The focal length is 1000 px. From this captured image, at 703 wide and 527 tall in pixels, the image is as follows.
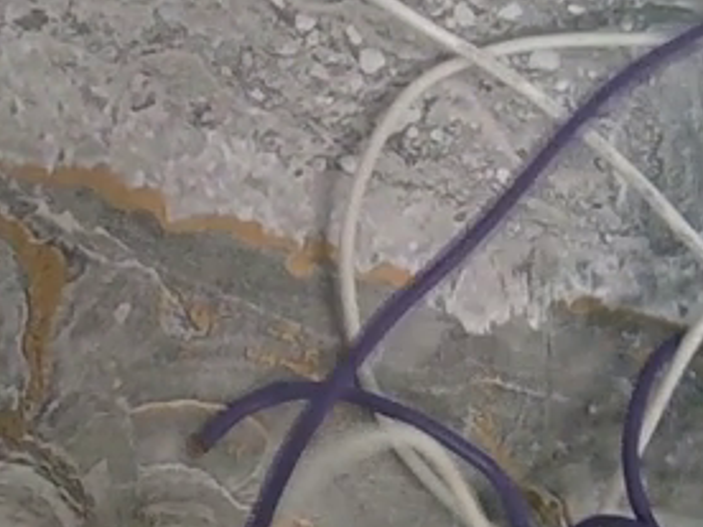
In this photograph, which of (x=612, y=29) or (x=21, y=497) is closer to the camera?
(x=21, y=497)

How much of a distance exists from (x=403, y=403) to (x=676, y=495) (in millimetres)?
41

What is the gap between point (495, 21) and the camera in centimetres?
13.2

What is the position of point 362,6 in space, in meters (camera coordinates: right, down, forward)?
(0.001, -0.032, 0.125)

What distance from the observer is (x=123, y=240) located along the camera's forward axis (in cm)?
11.1

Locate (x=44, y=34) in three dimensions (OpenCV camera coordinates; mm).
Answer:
(-35, -26, 109)

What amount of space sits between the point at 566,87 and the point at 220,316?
0.056 m

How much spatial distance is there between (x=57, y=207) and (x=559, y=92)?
67mm

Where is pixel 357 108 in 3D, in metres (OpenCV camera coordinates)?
(0.000, -0.019, 0.124)

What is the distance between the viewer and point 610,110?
13.8 cm

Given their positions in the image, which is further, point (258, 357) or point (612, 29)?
point (612, 29)

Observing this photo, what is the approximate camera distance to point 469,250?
0.421 ft

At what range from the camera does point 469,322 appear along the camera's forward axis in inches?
5.04

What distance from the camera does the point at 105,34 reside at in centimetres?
11.2

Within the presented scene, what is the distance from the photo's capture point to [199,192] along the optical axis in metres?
0.115

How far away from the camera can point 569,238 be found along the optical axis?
5.30 inches

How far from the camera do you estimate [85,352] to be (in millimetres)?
109

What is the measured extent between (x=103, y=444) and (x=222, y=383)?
0.015 meters

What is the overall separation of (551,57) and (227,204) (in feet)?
0.159

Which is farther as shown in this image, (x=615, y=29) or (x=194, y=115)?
(x=615, y=29)
